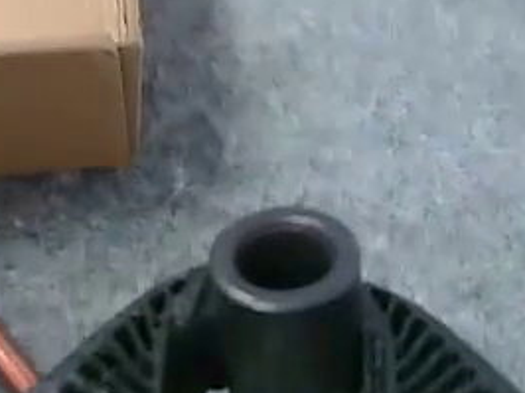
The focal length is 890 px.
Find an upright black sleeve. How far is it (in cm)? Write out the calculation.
Position in the image: (287, 334)
Edges: (221, 349), (362, 340)
Size in the image = sqrt((362 - 221)**2 + (349 - 340)**2) = 141 px
Real size ~ 1.9 cm
Depth = focal length * real size / size in the image = 890 * 1.9 / 141 = 12.0 cm
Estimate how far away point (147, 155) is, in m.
0.35
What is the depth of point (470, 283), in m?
0.32
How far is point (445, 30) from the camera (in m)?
0.41
